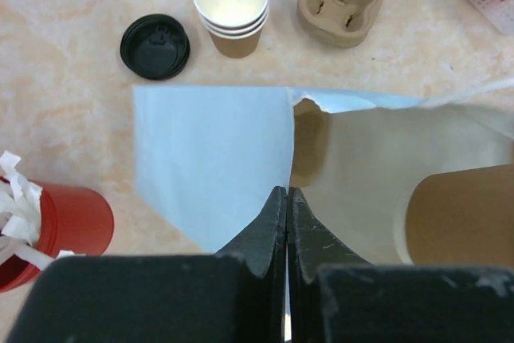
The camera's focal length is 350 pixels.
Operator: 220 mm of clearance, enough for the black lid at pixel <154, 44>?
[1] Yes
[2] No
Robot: [1]
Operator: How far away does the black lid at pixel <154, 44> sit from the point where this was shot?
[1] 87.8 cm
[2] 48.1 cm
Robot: [2]
